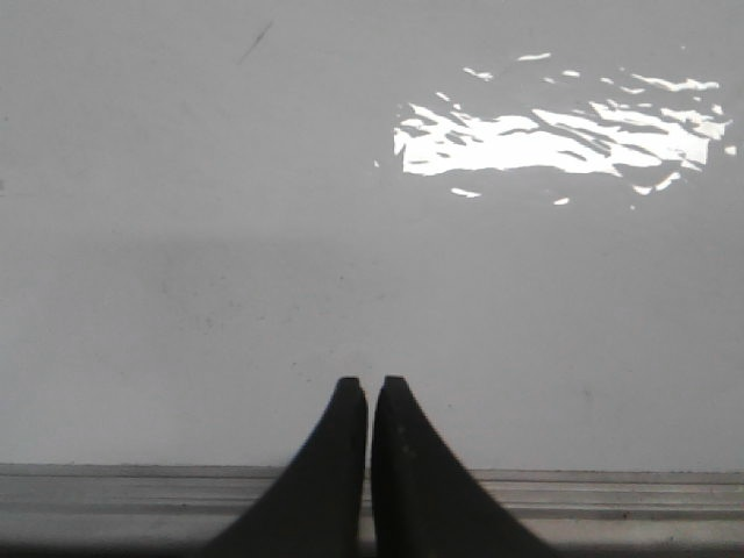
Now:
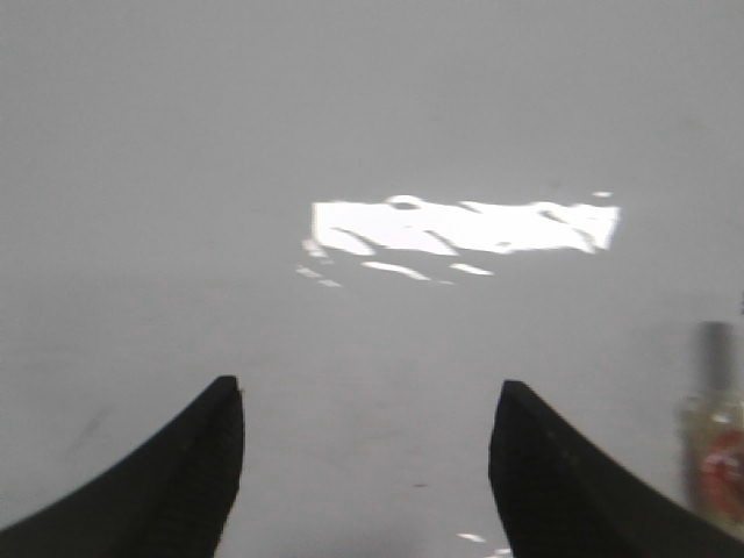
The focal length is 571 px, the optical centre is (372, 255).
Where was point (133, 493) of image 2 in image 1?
on the gripper
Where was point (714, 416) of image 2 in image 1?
out of view
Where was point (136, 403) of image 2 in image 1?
[284, 42]
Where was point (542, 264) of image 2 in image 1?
out of view
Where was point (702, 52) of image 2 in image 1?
out of view
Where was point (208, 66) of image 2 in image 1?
out of view
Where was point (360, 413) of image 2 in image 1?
[501, 56]
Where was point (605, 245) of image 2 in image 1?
out of view
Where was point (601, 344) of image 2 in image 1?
out of view
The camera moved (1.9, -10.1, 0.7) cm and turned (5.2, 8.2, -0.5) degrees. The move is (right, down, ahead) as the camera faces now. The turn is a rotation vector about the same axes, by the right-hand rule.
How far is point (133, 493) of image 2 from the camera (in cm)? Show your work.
Match in image 1: it moves with the camera, so can't triangulate
Depth by eye: about 7.2 cm
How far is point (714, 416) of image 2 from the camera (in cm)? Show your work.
Match in image 1: out of view, so can't triangulate
Depth by eye: about 20.8 cm
